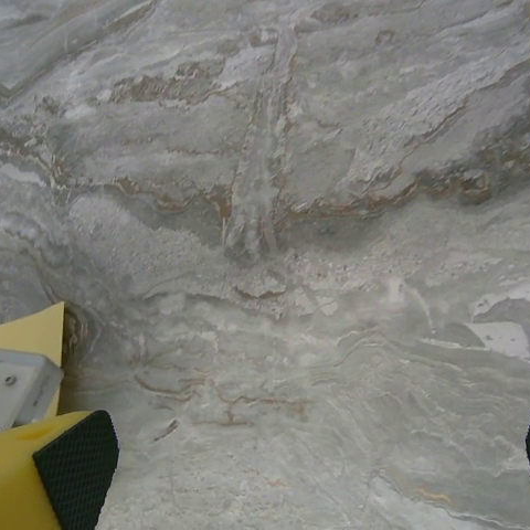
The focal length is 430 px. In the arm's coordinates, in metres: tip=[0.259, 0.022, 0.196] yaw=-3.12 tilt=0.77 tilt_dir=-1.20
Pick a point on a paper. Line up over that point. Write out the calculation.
Paper: at (36, 334)
Where the gripper would land: (417, 400)
Gap right in the picture ≈ -0.298 m
Gap up in the picture ≈ 0.053 m
Picture right, in the arm's axes = (cos(yaw), sin(yaw)) = (cos(-3.12), sin(-3.12)) = (-1.000, -0.022)
Picture up, in the arm's axes = (-sin(yaw), cos(yaw)) = (0.022, -1.000)
Move = gap right × picture right + gap up × picture up = -0.298 × (-1.000, -0.022) + 0.053 × (0.022, -1.000) = (0.299, -0.046) m
Target = tip + move = (0.259, 0.022) + (0.299, -0.046) = (0.558, -0.024) m
Distance to move = √(0.299² + (-0.046)²) = 0.303 m
Lined up already (within 0.02 m)? 0.303 ≥ 0.02, so no
